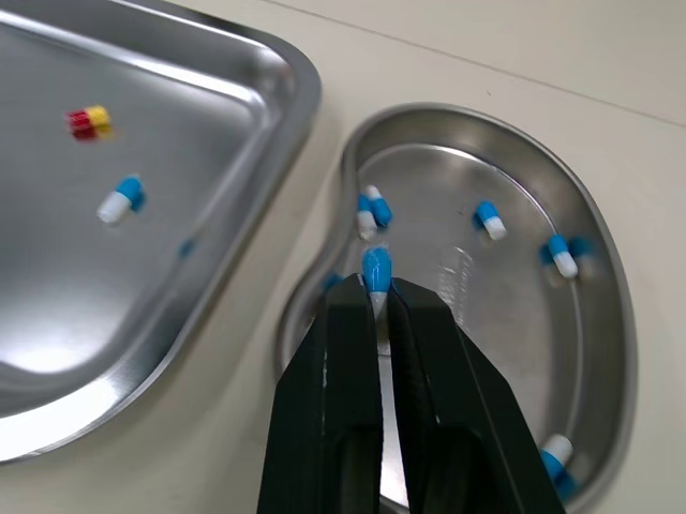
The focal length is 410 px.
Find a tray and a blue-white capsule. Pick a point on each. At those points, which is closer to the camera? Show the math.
Tray: at (558, 336), depth ~ 16.9 cm
Blue-white capsule: at (487, 213), depth ~ 19.2 cm
Compare the depths: 16.9 < 19.2
Answer: tray
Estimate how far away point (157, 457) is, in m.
0.12
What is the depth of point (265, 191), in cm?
16.0
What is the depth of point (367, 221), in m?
0.17
